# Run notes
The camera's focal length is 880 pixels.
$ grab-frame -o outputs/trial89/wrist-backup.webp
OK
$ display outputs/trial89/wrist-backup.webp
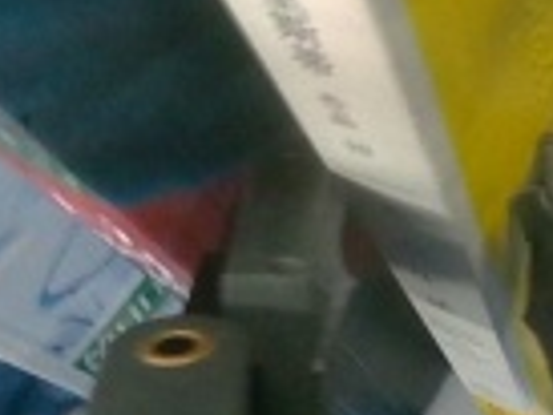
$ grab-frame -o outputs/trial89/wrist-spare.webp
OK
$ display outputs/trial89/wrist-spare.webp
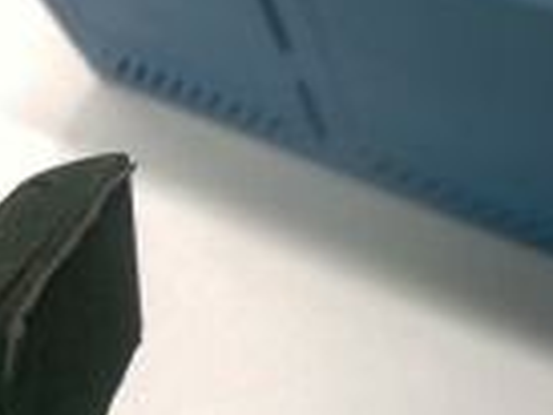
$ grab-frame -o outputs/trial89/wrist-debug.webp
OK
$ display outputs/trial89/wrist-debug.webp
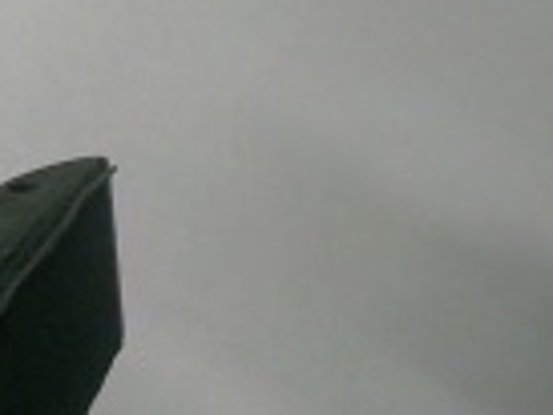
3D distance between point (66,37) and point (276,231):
6.2 cm.
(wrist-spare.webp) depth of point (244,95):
21.5 cm.
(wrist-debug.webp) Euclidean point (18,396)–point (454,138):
9.6 cm.
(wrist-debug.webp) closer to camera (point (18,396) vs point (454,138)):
Point (18,396).
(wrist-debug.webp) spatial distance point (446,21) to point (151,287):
7.1 cm.
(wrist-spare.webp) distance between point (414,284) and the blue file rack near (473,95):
6.3 cm.
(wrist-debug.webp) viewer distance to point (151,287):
15.5 cm.
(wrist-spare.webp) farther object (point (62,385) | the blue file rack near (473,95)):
The blue file rack near (473,95).
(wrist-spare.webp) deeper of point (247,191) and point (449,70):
Point (247,191).
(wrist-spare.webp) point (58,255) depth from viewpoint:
8.0 cm.
